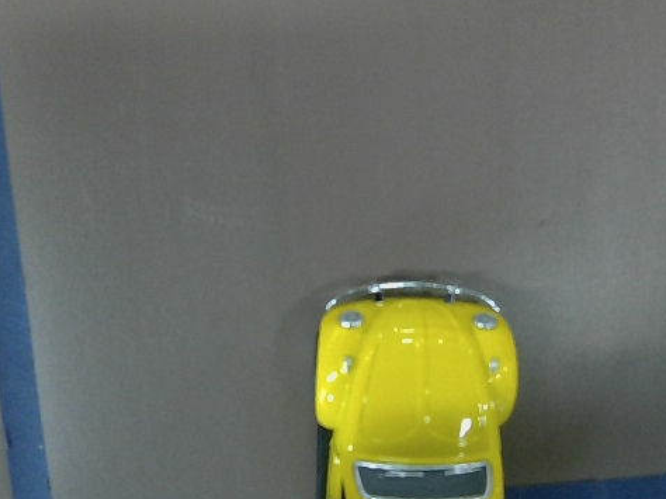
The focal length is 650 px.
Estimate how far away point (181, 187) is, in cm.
16.5
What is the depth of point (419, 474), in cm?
14.2
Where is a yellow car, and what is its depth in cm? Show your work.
Pixel: (416, 387)
Edges: (328, 464), (500, 464)
Apparent span = 500 - 328 = 172 px
True span ≈ 3.9 cm
Distance from the camera = focal length × true span / apparent span = 650 × 3.9 / 172 = 14.7 cm
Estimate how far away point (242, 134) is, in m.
0.16
